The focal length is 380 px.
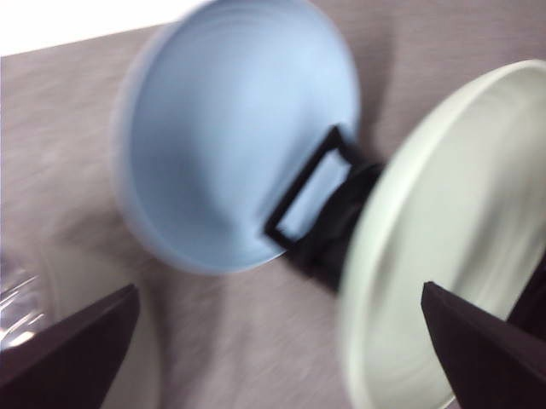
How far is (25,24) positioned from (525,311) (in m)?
0.71

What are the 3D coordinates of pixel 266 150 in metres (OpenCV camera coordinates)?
(-0.011, -0.043, 0.310)

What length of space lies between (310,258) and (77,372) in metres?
0.25

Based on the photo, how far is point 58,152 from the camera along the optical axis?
50.9cm

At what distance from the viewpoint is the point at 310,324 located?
0.32 metres

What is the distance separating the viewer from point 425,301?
11.0cm

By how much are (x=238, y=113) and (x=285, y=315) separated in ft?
0.57

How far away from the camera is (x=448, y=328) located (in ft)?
0.31

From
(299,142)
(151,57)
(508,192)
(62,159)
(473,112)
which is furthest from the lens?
(62,159)

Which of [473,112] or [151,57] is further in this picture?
[151,57]

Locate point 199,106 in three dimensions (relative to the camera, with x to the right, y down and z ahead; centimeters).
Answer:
(-5.6, -6.7, 26.4)

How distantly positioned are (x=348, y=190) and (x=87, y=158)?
1.117ft

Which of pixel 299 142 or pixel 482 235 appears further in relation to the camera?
pixel 299 142

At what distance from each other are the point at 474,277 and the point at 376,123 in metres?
0.17

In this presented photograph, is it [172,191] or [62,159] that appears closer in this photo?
[172,191]

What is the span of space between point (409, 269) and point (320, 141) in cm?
12.4

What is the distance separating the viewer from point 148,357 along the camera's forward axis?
307mm

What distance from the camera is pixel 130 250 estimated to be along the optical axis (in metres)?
0.41

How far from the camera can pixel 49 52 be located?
60.4cm

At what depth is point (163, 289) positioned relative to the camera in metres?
0.38

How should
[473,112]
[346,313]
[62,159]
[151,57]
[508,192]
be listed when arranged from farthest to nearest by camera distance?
[62,159], [508,192], [151,57], [473,112], [346,313]

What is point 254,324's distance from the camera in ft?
1.11

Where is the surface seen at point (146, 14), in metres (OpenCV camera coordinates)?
(-0.183, -0.258, 0.529)
